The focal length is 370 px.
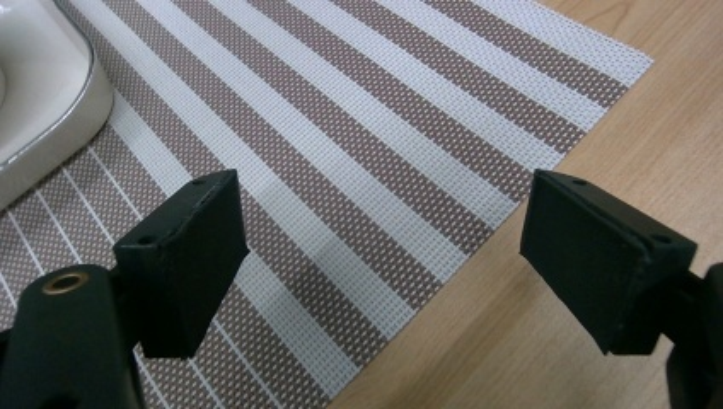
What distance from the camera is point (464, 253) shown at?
11.1 centimetres

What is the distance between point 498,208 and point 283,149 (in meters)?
0.08

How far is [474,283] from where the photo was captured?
0.354 feet

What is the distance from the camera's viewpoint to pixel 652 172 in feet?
0.37

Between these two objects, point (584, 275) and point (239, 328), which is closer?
point (584, 275)

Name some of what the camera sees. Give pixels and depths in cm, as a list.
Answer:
- square plate [52,94]: 15.9 cm

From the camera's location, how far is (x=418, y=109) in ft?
0.43

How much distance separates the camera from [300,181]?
0.420 ft

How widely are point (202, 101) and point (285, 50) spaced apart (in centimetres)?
4.0

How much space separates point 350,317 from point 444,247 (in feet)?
0.12

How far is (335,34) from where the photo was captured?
150 mm

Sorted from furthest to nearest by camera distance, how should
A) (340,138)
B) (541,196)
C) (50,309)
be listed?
(340,138) → (541,196) → (50,309)

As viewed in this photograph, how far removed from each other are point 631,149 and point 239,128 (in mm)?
134

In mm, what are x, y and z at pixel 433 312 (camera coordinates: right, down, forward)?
(21, 31, 107)

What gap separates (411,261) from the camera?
0.369ft

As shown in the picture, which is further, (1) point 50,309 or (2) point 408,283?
(2) point 408,283

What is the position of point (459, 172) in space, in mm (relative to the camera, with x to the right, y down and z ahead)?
(32, -10, 120)

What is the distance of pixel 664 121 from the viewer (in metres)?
0.12
